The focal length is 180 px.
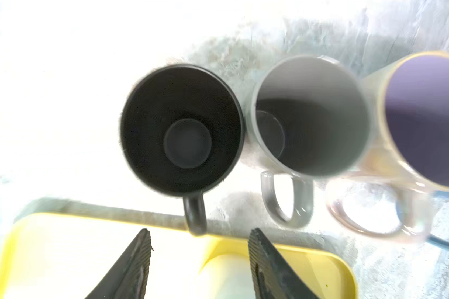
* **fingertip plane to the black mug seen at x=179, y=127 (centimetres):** 14.7
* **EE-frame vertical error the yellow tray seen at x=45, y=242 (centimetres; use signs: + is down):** +10.8
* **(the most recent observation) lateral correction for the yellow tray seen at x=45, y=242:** left
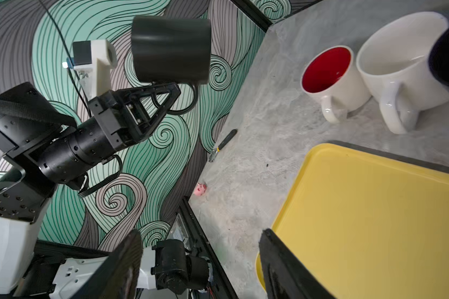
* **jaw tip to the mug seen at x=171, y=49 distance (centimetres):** 20.2
